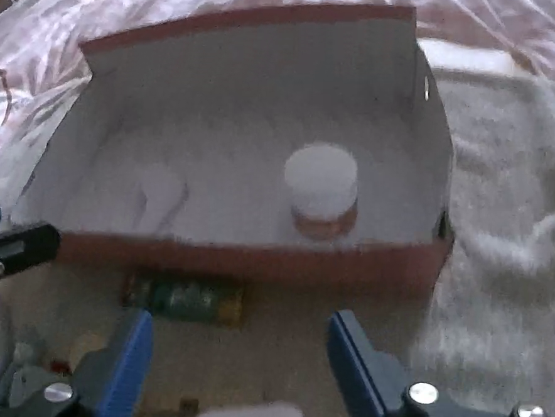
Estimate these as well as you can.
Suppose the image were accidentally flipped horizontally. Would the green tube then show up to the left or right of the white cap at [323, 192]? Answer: right
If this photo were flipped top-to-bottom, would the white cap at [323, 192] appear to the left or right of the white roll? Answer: right
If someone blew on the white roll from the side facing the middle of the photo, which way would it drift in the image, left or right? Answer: left
